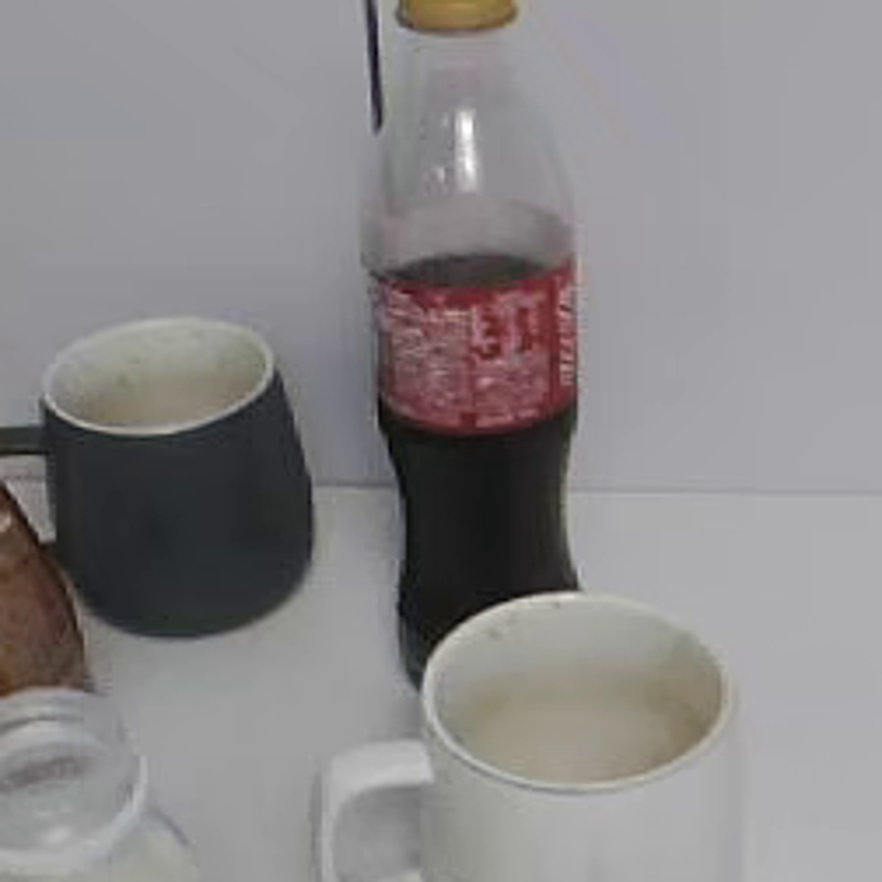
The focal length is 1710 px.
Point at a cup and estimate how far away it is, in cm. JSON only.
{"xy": [575, 789], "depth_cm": 41.0}
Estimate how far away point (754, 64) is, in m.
0.561
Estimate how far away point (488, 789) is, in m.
0.416
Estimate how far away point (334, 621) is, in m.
0.600
